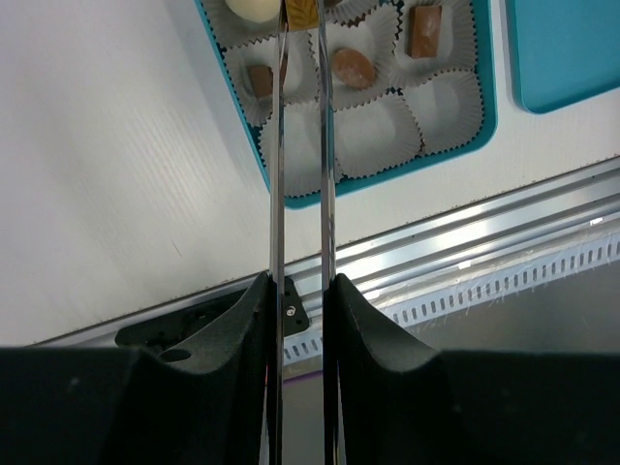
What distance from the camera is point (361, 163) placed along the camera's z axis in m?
0.324

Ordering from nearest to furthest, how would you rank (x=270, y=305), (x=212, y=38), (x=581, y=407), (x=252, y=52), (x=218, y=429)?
(x=581, y=407) → (x=218, y=429) → (x=270, y=305) → (x=212, y=38) → (x=252, y=52)

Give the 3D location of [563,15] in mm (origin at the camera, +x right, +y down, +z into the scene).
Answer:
(209, -182, 312)

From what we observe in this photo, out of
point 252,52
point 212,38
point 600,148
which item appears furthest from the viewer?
point 600,148

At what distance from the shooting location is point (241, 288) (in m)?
0.398

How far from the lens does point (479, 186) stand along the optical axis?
0.374m

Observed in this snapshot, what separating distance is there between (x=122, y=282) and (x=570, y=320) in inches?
20.54

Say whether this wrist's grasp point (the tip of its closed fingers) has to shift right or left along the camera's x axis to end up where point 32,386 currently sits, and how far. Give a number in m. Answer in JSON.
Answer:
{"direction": "left", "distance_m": 0.020}

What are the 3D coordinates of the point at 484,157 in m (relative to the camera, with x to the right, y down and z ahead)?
(0.166, -0.073, 0.360)

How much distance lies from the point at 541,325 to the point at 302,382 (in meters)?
0.302

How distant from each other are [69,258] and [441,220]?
0.366 m

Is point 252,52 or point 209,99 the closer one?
point 252,52

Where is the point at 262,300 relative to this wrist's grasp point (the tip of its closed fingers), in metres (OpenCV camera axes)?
(-0.011, 0.001, -0.039)

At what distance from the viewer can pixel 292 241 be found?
14.88 inches

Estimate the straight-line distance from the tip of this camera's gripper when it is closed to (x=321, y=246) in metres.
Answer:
0.229

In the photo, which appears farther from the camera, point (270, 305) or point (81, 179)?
point (81, 179)

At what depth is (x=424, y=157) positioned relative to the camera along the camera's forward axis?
31.7 cm

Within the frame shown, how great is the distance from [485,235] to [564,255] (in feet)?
0.341

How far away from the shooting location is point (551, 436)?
0.030 metres

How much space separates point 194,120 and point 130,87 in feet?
0.175

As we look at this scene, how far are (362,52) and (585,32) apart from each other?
0.198m

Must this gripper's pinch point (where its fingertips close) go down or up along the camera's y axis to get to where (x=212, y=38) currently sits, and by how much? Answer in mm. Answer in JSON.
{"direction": "up", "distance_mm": 152}

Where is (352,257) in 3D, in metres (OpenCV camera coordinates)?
(0.042, 0.023, 0.393)

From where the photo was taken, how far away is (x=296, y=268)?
1.288 ft

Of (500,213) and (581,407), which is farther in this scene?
(500,213)

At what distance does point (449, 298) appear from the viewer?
432mm

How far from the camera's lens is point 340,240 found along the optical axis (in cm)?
38.3
